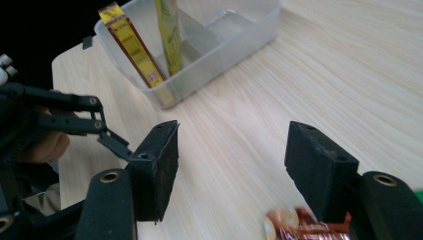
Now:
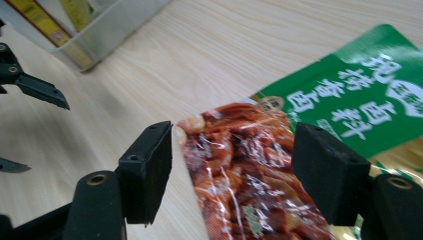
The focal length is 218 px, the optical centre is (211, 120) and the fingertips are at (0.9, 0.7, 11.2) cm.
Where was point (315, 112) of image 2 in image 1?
out of view
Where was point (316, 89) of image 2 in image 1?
out of view
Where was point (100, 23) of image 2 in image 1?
[195, 68]
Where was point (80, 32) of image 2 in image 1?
[174, 75]
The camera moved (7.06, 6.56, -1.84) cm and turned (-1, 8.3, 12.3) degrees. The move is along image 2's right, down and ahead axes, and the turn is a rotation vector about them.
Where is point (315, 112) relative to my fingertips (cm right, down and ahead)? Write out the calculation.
Same point in image 1: out of view, so can't triangulate
Estimated depth ≈ 18.6 cm
Right of the camera = (x − centre x) × depth ÷ focal length = (315 − 211) × 18.6 ÷ 218 = 8.9 cm
Down from the camera = (y − centre y) × depth ÷ focal length = (112 − 120) × 18.6 ÷ 218 = -0.7 cm
Offset = (right, down, depth) − fingertips = (8.9, -0.7, 18.6) − (0.9, 0.7, 11.2) = (8.0, -1.4, 7.4) cm
Between the fingers? no
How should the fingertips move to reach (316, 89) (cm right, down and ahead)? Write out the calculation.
Same point in image 1: out of view, so can't triangulate
Estimated depth ≈ 19.8 cm
Right of the camera = (x − centre x) × depth ÷ focal length = (316 − 211) × 19.8 ÷ 218 = 9.5 cm
Down from the camera = (y − centre y) × depth ÷ focal length = (89 − 120) × 19.8 ÷ 218 = -2.8 cm
Offset = (right, down, depth) − fingertips = (9.5, -2.8, 19.8) − (0.9, 0.7, 11.2) = (8.6, -3.5, 8.6) cm
Between the fingers? no
